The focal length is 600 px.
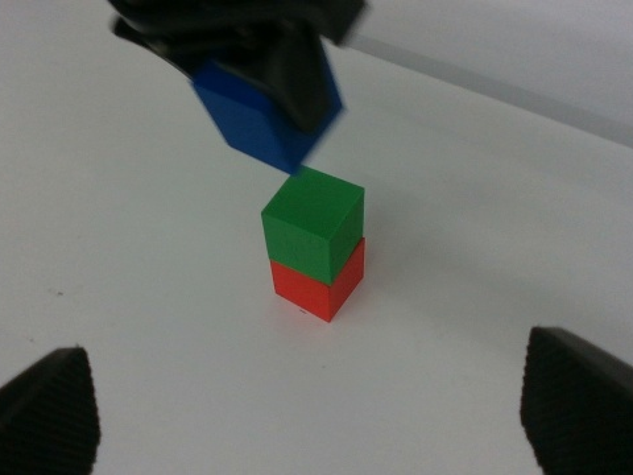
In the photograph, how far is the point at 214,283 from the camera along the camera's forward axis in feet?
1.57

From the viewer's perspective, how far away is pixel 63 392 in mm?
103

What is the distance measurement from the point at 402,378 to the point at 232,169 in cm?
25.0

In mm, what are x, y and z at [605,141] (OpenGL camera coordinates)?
(266, 88, -565)

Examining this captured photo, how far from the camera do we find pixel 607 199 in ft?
1.71

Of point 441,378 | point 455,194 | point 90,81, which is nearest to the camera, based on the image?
point 441,378

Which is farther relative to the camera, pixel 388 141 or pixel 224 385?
pixel 388 141

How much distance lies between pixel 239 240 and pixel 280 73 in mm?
282

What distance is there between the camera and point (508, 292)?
466mm

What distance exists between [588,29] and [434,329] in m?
0.32

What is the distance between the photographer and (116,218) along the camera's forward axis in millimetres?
526

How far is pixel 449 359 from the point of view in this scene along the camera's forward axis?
1.424 ft

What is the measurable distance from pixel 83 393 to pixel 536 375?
85 mm

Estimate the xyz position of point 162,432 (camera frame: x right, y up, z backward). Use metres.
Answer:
(-0.106, -0.135, -0.410)

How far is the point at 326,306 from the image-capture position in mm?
436

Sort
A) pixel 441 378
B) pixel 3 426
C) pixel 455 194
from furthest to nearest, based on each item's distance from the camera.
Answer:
pixel 455 194, pixel 441 378, pixel 3 426

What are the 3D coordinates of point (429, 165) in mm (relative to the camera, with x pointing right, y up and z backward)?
(103, 66, -550)

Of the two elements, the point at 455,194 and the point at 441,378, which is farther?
the point at 455,194

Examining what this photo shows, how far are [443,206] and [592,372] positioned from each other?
16.97 inches

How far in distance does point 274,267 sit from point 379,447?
14.3cm

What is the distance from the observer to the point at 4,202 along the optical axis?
0.54 meters

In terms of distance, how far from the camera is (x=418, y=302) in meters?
0.46

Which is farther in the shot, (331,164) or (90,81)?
(90,81)
